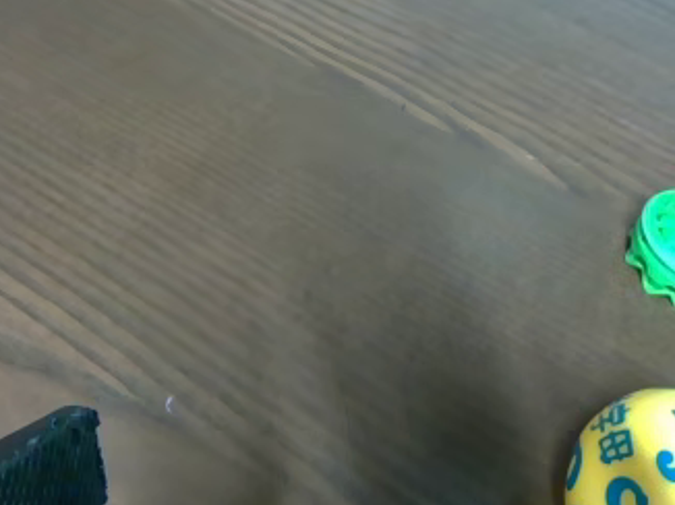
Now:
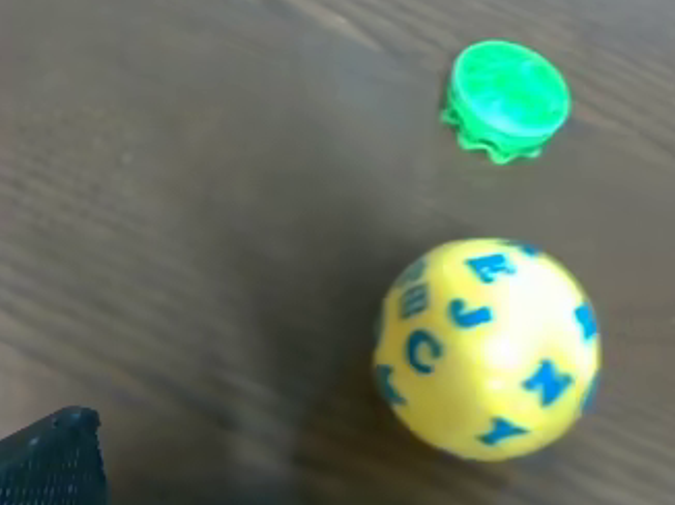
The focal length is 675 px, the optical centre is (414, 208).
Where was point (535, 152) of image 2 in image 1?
out of view
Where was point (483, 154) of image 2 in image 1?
[666, 300]
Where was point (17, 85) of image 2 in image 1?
[249, 195]
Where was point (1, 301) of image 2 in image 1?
[219, 389]
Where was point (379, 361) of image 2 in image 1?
[575, 503]
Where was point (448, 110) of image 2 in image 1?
[633, 253]
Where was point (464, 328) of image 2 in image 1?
[673, 482]
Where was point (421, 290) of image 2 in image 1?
[624, 436]
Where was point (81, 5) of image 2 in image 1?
[305, 128]
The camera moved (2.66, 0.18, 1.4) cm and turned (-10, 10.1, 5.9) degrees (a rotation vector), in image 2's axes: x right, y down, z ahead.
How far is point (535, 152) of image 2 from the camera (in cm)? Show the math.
In image 1: out of view, so can't triangulate
Depth by eye: about 29.6 cm
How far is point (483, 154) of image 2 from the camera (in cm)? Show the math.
In image 1: (666, 300)
Lens distortion: small
Without the rotation = (666, 300) rotated by (10, -10.1, -5.9) degrees = (538, 161)
Parallax in x = 538 - 483 = 55 px
Pixels from centre = 538 - 414 = 124 px
Depth = (focal length * move right - pixels from centre * move ahead) / parallax = (675 * 2.66 - 124 * 1.4) / 55 = (1795.5 - 173.6) / 55 = 1621.9 / 55 = 29.5 cm
